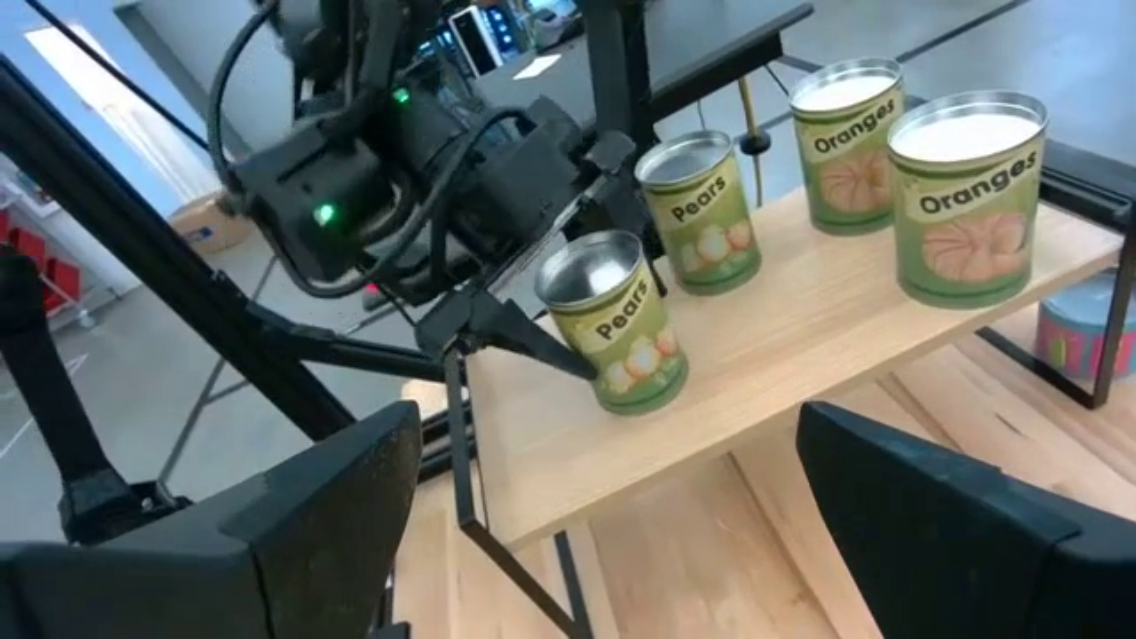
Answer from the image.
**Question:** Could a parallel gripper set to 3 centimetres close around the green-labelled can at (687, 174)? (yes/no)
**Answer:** No.

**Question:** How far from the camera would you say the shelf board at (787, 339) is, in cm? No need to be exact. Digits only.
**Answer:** 37

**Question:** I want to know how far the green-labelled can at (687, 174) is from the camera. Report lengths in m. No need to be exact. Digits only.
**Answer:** 0.39

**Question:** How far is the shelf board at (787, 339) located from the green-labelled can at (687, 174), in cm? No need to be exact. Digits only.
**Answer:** 13

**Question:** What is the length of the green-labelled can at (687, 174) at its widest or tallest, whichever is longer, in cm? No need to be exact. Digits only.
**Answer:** 11

